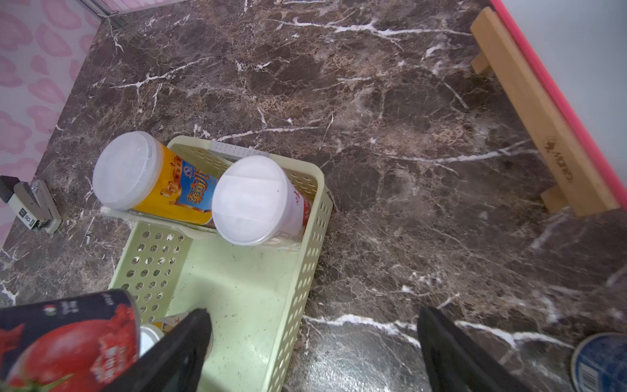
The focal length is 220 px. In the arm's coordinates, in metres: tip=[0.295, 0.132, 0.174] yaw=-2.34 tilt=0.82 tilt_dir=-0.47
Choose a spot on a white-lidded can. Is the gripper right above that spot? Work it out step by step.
White-lidded can: at (262, 210)
Where the gripper would land: (356, 292)
Gap right in the picture ≈ -0.050 m
Gap up in the picture ≈ 0.059 m
Picture right, in the arm's axes = (cos(yaw), sin(yaw)) = (cos(-2.34), sin(-2.34)) = (-0.696, -0.718)
Picture up, in the arm's axes = (-sin(yaw), cos(yaw)) = (0.718, -0.696)
Move = gap right * picture right + gap up * picture up = -0.050 * (-0.696, -0.718) + 0.059 * (0.718, -0.696) = (0.077, -0.005) m
Target = tip + move = (0.295, 0.132) + (0.077, -0.005) = (0.372, 0.127) m
Length of the move = sqrt(0.077^2 + (-0.005)^2) = 0.077 m
Lined up (within 0.02 m)? 0.077 >= 0.02, so no
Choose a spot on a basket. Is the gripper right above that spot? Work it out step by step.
Basket: at (181, 270)
Where the gripper would land: (356, 292)
Gap right in the picture ≈ -0.244 m
Gap up in the picture ≈ 0.021 m
Picture right, in the arm's axes = (cos(yaw), sin(yaw)) = (cos(-2.34), sin(-2.34)) = (-0.696, -0.718)
Picture up, in the arm's axes = (-sin(yaw), cos(yaw)) = (0.718, -0.696)
Move = gap right * picture right + gap up * picture up = -0.244 * (-0.696, -0.718) + 0.021 * (0.718, -0.696) = (0.185, 0.161) m
Target = tip + move = (0.295, 0.132) + (0.185, 0.161) = (0.480, 0.293) m
Length of the move = sqrt(0.185^2 + 0.161^2) = 0.245 m
Lined up (within 0.02 m)? 0.245 >= 0.02, so no
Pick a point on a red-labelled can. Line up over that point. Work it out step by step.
Red-labelled can: at (68, 340)
Where the gripper would land: (356, 292)
Gap right in the picture ≈ -0.152 m
Gap up in the picture ≈ -0.019 m
Picture right, in the arm's axes = (cos(yaw), sin(yaw)) = (cos(-2.34), sin(-2.34)) = (-0.696, -0.718)
Picture up, in the arm's axes = (-sin(yaw), cos(yaw)) = (0.718, -0.696)
Move = gap right * picture right + gap up * picture up = -0.152 * (-0.696, -0.718) + (-0.019) * (0.718, -0.696) = (0.092, 0.122) m
Target = tip + move = (0.295, 0.132) + (0.092, 0.122) = (0.387, 0.254) m
Length of the move = sqrt(0.092^2 + 0.122^2) = 0.153 m
Lined up before moving (within 0.02 m)? 0.153 >= 0.02, so no
